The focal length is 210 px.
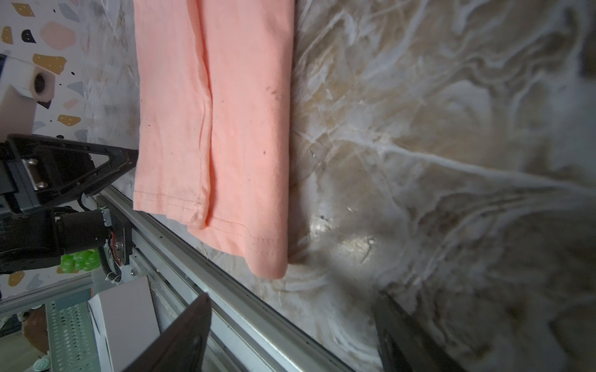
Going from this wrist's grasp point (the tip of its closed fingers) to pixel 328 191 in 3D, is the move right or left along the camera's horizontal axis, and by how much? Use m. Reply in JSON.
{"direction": "right", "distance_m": 0.019}

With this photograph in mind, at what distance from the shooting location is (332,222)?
0.351 feet

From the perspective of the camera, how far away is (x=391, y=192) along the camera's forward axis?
3.48 inches

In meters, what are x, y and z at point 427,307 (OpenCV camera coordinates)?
(0.053, 0.046, 0.082)

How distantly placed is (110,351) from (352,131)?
0.324m

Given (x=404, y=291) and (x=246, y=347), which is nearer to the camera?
(x=404, y=291)

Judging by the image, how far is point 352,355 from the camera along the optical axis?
0.341 ft

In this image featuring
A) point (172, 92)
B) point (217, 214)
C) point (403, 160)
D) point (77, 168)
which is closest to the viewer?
point (403, 160)

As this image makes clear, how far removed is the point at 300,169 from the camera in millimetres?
118

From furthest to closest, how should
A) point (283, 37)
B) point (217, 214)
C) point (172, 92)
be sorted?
point (172, 92)
point (217, 214)
point (283, 37)

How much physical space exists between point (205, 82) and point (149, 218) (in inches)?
8.64

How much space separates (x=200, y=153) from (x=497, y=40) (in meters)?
0.165

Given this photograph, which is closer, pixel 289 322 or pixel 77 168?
pixel 289 322

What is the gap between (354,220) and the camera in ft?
0.327

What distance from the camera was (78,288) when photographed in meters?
0.587

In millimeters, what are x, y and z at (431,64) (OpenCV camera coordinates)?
(51, -41, 77)

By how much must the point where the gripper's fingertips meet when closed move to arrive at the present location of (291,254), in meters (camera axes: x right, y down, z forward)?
(0.000, -0.011, 0.031)

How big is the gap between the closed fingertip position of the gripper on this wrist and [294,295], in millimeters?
34

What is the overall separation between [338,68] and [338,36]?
14mm

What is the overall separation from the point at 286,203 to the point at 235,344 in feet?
0.422

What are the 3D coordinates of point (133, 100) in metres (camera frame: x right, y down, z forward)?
(-0.217, -0.106, 0.283)

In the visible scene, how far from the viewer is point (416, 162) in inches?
3.23

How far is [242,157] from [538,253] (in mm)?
129

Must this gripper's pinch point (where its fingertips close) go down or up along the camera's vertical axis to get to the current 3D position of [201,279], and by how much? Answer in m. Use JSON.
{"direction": "down", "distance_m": 0.033}

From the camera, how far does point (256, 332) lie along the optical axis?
0.491 feet

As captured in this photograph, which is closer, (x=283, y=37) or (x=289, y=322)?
(x=283, y=37)

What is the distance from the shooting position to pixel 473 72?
70 mm
